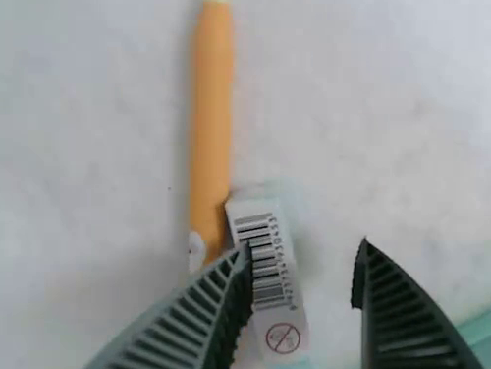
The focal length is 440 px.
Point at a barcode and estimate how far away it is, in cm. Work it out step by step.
Pixel: (252, 228)
Endpoints: (252, 217), (272, 308)
Span in pixels = sqrt((272 - 252)**2 + (308 - 217)**2) = 93 px
Real span ~ 3.0 cm
Distance from the camera = focal length * real span / span in pixels = 440 * 3.0 / 93 = 14.2 cm
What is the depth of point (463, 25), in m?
0.133
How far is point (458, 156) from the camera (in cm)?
14.5
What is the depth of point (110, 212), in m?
0.143
